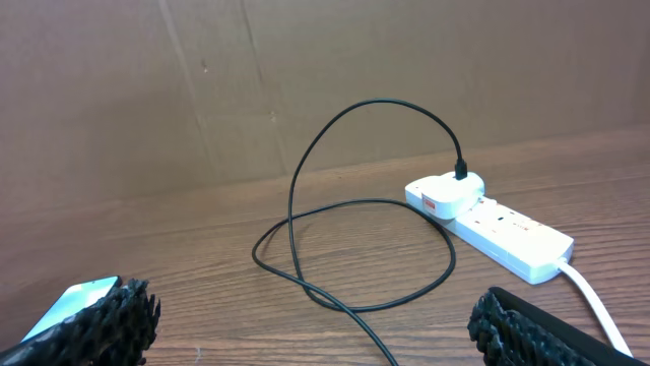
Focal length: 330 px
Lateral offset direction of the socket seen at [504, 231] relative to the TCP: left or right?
right

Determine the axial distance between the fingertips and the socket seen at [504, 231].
0.221 m

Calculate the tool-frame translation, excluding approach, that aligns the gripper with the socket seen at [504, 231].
right by 0.189 m, then down by 0.119 m

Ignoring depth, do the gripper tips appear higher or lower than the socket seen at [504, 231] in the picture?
lower

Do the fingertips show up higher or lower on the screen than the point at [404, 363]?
higher

